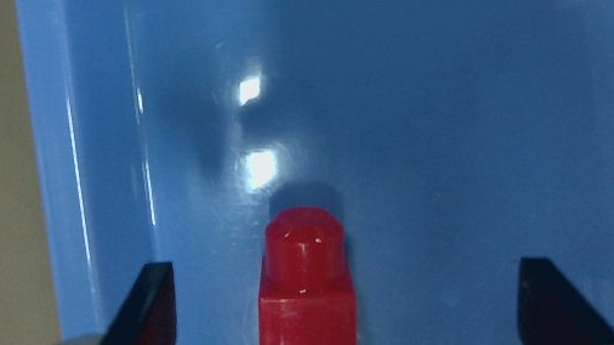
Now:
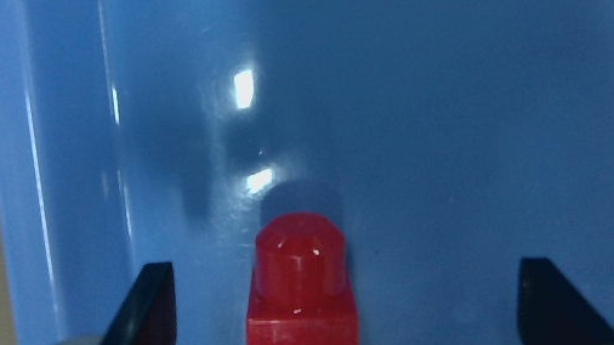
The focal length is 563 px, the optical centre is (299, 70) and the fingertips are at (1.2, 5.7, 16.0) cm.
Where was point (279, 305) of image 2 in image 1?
[287, 286]
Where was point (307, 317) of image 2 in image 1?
[311, 296]
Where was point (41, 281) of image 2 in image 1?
[81, 265]
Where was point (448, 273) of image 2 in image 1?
[437, 261]
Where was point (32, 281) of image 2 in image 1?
[72, 265]
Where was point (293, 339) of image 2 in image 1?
[299, 315]
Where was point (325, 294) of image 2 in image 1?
[327, 277]
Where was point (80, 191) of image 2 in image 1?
[113, 187]
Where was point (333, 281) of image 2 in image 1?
[333, 265]
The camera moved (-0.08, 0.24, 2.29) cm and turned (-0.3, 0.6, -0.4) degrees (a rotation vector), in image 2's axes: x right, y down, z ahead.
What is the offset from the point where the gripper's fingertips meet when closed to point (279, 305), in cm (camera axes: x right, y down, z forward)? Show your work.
Same point in image 1: (287, 286)
Lens distortion: small
Corrected for the turn = (287, 286) rotated by (0.3, -0.6, 0.4) degrees = (280, 283)
Shift in y = 283 - 305 = -22 px
Pixels from centre = 283 - 70 = 213 px
Depth = (focal length * move down - pixels from centre * move ahead) / shift = (563 * 0.24 - 213 * 2.29) / (-22) = (135.12 - 487.77) / (-22) = -352.65 / (-22) = 16.0 cm
Right of the camera = (x - centre x) * depth / focal length = (279 - 299) * 16.0 / 563 = -0.6 cm
Down from the camera = (y - centre y) * depth / focal length = (305 - 70) * 16.0 / 563 = 6.7 cm
From the fingertips = (right, down, depth) - fingertips = (-0.6, 6.7, 16.0) - (1.2, 5.7, 16.0) = (-1.8, 1.0, 0.0) cm
Between the fingers? yes
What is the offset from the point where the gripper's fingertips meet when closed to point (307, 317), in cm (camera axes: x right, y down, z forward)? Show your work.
Same point in image 1: (311, 296)
Lens distortion: small
Corrected for the turn = (311, 296) rotated by (0.3, -0.6, 0.4) degrees = (304, 293)
Shift in y = 293 - 317 = -24 px
Pixels from centre = 293 - 70 = 223 px
Depth = (focal length * move down - pixels from centre * move ahead) / shift = (563 * 0.24 - 223 * 2.29) / (-24) = (135.12 - 510.67) / (-24) = -375.55 / (-24) = 15.6 cm
Right of the camera = (x - centre x) * depth / focal length = (307 - 299) * 15.6 / 563 = 0.2 cm
Down from the camera = (y - centre y) * depth / focal length = (317 - 70) * 15.6 / 563 = 6.8 cm
From the fingertips = (right, down, depth) - fingertips = (0.2, 6.8, 15.6) - (1.2, 5.7, 16.0) = (-1.0, 1.1, -0.4) cm
Between the fingers? maybe
